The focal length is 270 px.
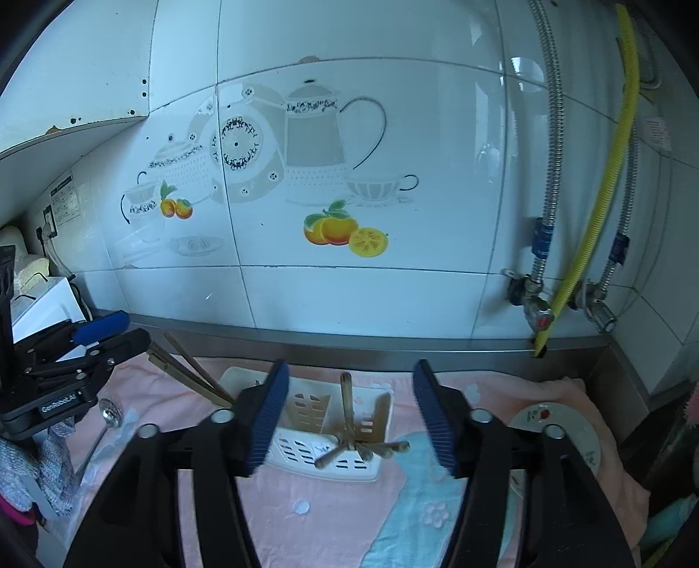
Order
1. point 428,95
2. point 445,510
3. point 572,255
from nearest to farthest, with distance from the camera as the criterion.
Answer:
point 428,95 → point 445,510 → point 572,255

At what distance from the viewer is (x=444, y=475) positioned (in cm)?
29.7

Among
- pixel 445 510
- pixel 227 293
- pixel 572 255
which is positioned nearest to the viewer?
pixel 445 510

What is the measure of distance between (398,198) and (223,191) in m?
0.213

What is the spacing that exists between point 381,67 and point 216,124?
0.657 ft

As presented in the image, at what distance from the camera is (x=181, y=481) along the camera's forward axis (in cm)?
27.1

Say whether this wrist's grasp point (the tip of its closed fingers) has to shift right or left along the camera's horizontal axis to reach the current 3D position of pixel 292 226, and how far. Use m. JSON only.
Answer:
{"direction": "left", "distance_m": 0.068}

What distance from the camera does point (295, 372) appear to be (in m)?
0.395

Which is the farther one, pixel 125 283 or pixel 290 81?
pixel 125 283

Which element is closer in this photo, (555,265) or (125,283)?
(555,265)

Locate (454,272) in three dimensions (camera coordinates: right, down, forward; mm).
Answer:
(132, -31, 318)

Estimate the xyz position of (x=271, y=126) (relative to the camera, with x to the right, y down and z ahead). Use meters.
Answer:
(-0.086, -0.190, 0.247)

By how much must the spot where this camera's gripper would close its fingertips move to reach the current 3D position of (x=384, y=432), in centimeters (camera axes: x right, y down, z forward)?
(3.7, 10.8, 13.1)

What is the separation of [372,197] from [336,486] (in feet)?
1.198

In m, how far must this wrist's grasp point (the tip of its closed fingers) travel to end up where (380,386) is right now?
0.279

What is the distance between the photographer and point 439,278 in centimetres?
32.5

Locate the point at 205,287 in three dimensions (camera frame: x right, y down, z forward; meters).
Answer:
(-0.225, -0.015, 0.379)

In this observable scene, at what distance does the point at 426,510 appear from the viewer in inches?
10.04

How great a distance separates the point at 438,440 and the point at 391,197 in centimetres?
25.3

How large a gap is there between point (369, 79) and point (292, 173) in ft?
0.452

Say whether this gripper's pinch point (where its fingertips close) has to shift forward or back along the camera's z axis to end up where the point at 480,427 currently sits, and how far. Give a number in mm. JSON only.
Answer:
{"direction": "back", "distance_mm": 54}

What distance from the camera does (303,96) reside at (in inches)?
8.91

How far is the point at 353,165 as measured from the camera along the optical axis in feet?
0.870

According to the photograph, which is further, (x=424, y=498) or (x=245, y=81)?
(x=424, y=498)

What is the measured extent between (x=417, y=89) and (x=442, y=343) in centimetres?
32.8

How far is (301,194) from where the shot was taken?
289mm

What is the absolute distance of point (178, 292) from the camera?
0.393 metres
